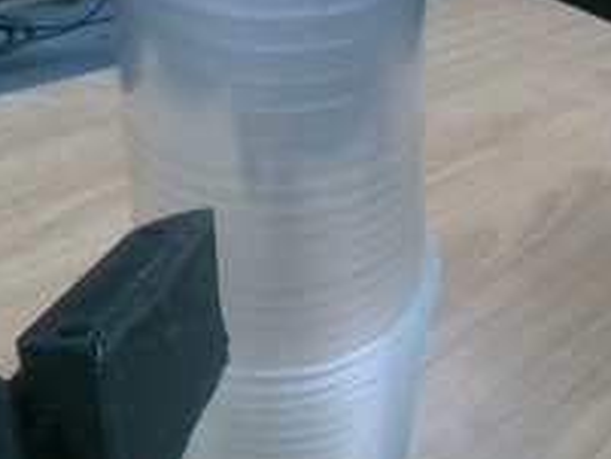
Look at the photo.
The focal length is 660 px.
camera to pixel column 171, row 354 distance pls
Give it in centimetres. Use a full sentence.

Relative to the camera, pixel column 171, row 354 sits at a depth of 8.5 centimetres.

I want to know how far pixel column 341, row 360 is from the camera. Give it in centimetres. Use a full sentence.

Looking through the camera, pixel column 341, row 360 is about 13.6 centimetres away.

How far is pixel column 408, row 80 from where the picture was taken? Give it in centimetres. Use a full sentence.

The distance between the lens and pixel column 408, row 80 is 11.7 centimetres.

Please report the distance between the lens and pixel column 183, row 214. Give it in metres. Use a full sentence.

Pixel column 183, row 214 appears at a camera distance of 0.120 metres.

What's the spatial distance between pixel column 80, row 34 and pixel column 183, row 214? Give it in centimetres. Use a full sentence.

As the crow flies, pixel column 80, row 34 to pixel column 183, row 214 is 192.6 centimetres.

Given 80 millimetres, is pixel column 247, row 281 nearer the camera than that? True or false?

false

